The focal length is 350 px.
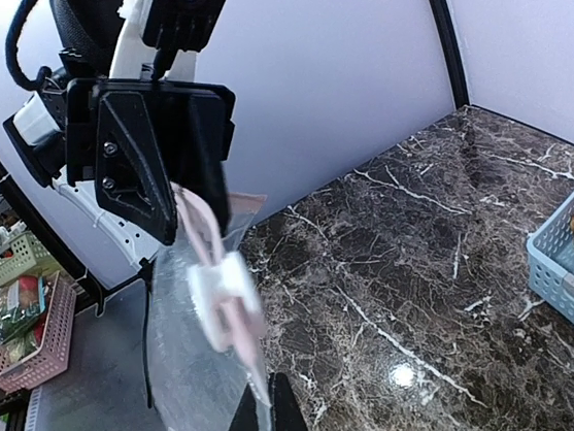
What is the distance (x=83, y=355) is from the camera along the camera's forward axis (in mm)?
605

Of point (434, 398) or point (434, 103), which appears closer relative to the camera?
point (434, 398)

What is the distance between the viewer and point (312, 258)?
1.931 ft

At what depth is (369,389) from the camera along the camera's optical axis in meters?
0.375

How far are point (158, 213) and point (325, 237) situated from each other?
0.501m

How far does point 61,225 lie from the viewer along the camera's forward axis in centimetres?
65.0

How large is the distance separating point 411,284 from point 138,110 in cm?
42.6

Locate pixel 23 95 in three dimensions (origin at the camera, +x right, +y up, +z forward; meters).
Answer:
(-0.493, 0.225, 0.506)

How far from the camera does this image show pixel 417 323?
0.416 meters

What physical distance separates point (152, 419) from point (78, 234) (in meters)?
0.433

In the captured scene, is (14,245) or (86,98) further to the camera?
(14,245)

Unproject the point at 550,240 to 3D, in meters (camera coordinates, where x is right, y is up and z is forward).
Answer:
(0.328, -0.033, 0.354)

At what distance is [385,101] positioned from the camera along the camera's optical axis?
0.751 meters

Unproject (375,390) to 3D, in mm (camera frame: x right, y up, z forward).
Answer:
(105, -204, 371)

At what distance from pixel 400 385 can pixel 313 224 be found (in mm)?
355

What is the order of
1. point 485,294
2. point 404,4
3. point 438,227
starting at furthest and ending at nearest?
point 404,4
point 438,227
point 485,294

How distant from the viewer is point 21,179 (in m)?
0.573

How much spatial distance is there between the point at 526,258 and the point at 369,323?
0.238 meters

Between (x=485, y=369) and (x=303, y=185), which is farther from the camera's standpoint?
(x=303, y=185)

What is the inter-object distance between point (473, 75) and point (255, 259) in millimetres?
661

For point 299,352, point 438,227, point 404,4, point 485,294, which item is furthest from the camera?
point 404,4

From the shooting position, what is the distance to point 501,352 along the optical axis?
33.5 centimetres

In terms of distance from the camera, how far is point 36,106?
32.6 centimetres
